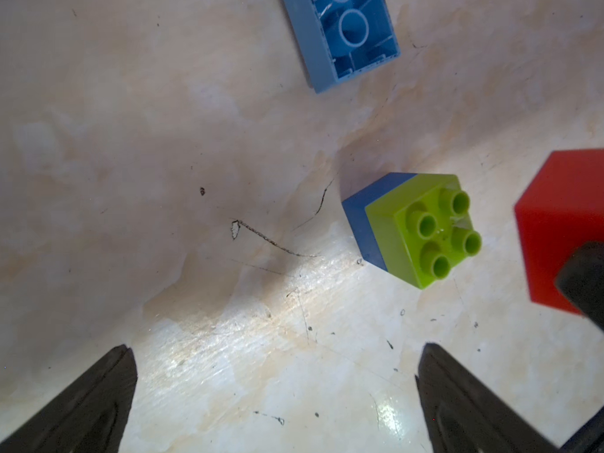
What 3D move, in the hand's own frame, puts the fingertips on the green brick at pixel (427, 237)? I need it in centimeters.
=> right 6 centimeters, then up 3 centimeters, then forward 3 centimeters
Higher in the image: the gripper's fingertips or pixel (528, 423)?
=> the gripper's fingertips
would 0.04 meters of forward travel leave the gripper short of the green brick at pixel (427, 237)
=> no
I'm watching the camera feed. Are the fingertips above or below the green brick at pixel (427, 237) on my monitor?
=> below
